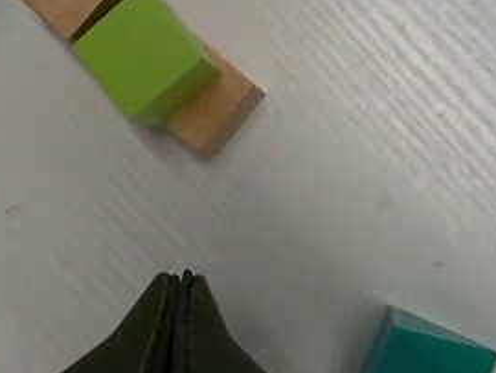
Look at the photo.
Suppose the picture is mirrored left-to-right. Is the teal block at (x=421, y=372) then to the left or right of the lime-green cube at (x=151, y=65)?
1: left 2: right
1

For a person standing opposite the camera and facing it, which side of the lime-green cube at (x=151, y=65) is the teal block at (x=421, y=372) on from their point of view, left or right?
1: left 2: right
1

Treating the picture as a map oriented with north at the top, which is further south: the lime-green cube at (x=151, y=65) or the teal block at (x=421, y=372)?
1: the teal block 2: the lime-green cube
1

